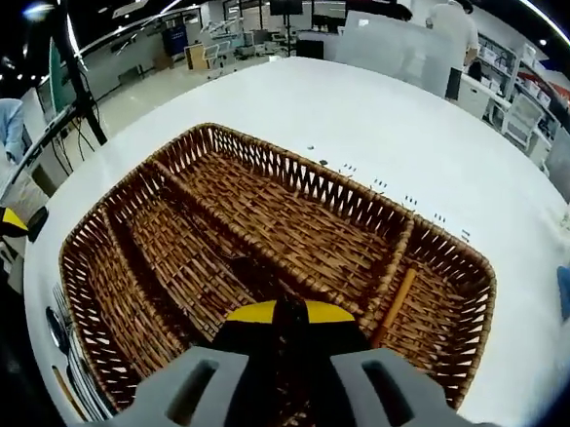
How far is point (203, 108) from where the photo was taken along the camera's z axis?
1.247 feet

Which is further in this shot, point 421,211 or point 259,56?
point 259,56

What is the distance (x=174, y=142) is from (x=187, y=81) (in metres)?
4.01

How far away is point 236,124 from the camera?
32.2cm

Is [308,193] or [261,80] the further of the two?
[261,80]

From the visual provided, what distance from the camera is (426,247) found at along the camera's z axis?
5.36 inches

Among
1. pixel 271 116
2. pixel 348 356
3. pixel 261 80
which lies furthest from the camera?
pixel 261 80

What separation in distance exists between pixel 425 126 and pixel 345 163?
0.25 m

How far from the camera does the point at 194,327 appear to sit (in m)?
0.13

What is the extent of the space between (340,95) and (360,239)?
1.222 ft

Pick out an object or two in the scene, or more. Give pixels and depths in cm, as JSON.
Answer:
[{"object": "tray", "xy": [285, 168], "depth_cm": 19.3}]

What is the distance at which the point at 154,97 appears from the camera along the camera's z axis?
2659mm

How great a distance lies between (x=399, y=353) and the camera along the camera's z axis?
11.1 centimetres

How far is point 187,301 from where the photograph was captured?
0.474 feet

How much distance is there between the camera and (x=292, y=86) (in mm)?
438

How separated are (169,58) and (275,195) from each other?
656.3cm

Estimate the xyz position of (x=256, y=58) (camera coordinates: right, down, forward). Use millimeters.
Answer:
(-610, -3244, 3416)

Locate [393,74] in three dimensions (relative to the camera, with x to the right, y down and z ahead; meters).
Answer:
(0.400, -0.513, 0.557)
